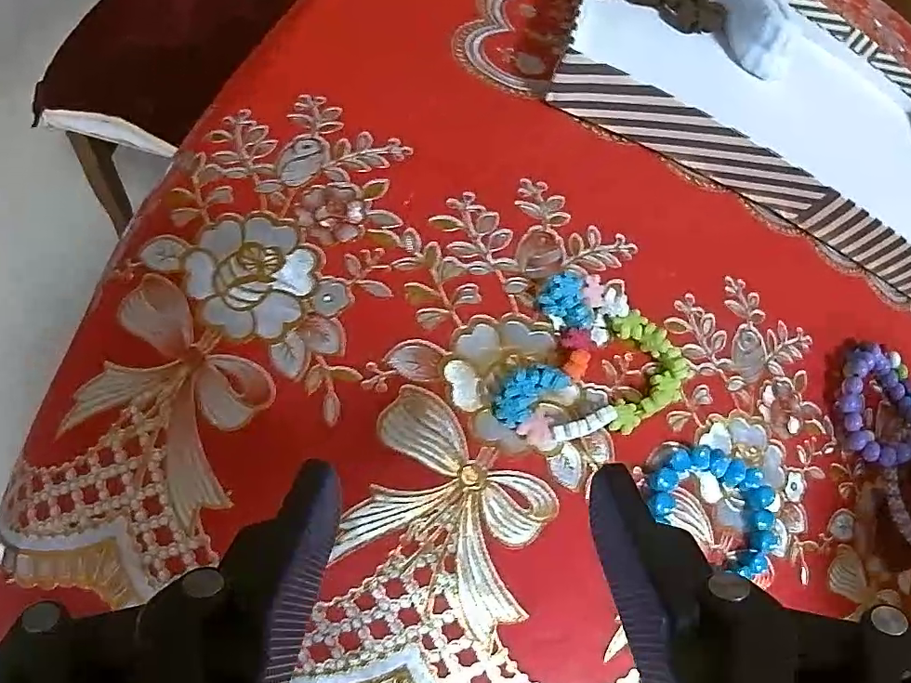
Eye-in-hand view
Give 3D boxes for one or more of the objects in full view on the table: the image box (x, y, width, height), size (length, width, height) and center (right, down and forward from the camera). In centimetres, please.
1. multicolored beaded bracelet: [492, 271, 202, 172]; [6.7, 6.5, 1.6]; [5.3, 1.2, 20.2] cm

